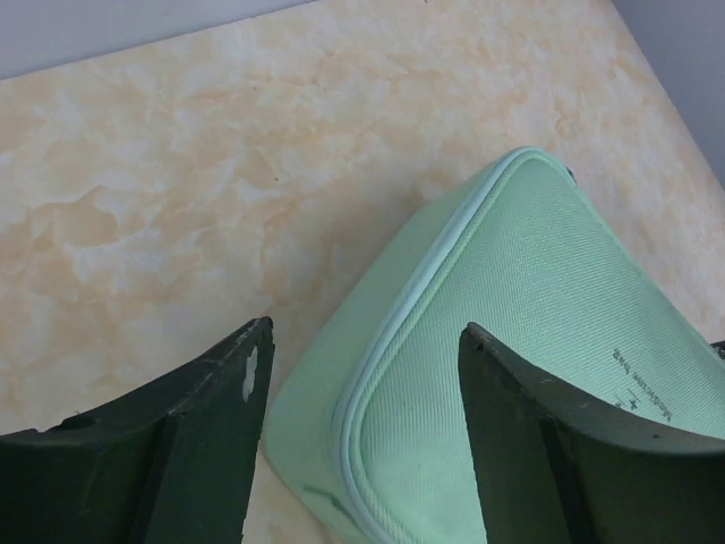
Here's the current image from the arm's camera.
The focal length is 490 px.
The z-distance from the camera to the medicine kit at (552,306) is 242 millimeters.
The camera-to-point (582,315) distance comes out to 252 millimeters.
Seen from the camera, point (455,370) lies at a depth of 205 millimeters.
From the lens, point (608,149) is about 496 millimeters away.
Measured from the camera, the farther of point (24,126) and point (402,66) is point (402,66).
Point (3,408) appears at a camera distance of 206 millimeters.
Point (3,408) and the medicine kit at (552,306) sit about 253 millimeters from each other.
